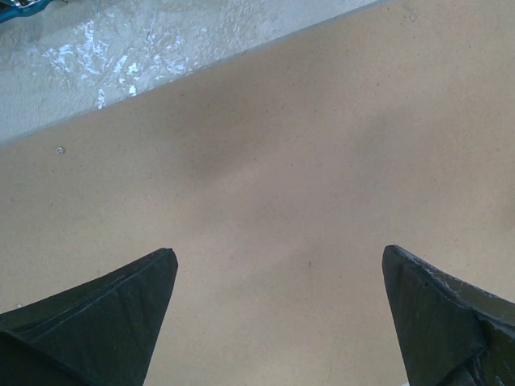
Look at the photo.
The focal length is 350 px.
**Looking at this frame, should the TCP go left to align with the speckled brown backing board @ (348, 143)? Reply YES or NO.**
NO.

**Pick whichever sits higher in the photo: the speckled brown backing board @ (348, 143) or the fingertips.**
The speckled brown backing board @ (348, 143).

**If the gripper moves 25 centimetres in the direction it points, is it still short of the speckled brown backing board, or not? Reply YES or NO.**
NO.

